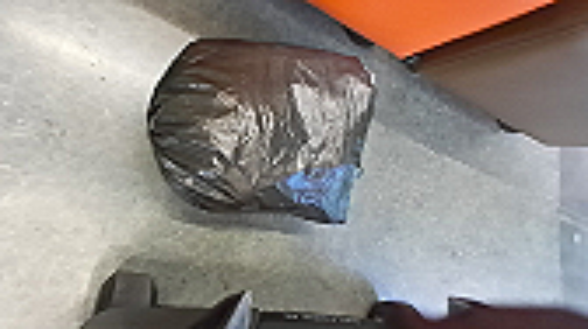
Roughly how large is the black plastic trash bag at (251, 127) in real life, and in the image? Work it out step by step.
True span: about 31.8 cm
Endpoints: (148, 117), (363, 139)
Span in pixels = sqrt((363 - 148)^2 + (139 - 117)^2) = 216 px
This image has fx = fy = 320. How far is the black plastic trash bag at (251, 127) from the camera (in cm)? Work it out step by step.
Distance from the camera = focal length * true span / span in pixels = 320 * 31.8 / 216 = 47.1 cm
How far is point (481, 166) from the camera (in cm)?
102.5
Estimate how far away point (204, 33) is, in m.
0.60
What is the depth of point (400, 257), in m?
0.85
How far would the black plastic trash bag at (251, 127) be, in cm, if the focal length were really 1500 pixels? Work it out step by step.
Distance from the camera = focal length * true span / span in pixels = 1500 * 31.8 / 216 = 220.8 cm
